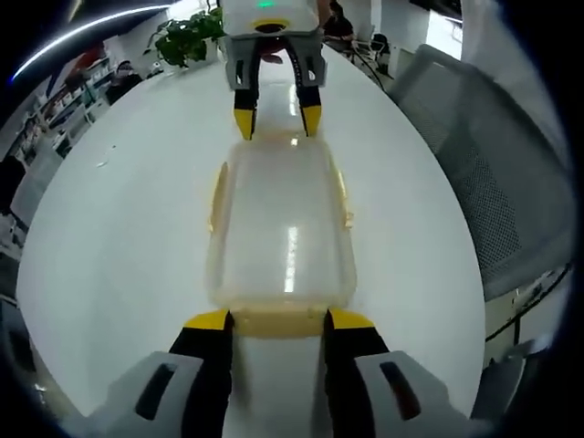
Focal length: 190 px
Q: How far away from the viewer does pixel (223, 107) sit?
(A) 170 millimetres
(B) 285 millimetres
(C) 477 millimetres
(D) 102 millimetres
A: B
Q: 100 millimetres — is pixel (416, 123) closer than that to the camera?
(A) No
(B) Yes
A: A
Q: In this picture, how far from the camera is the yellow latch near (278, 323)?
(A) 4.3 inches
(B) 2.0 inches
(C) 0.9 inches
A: A
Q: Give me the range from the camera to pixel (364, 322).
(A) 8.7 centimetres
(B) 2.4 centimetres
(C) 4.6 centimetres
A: A
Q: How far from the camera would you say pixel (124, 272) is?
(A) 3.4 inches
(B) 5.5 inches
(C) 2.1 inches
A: B
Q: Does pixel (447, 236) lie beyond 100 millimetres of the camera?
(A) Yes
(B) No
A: A
